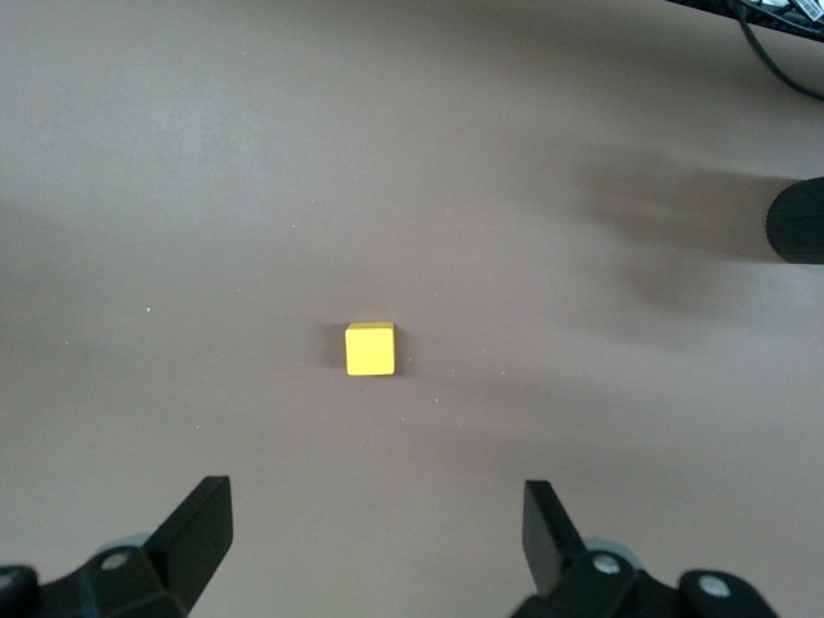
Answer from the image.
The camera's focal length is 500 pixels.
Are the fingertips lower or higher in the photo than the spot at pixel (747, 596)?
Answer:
higher
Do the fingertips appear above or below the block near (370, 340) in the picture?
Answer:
below
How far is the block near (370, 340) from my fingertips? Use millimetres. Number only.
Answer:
361
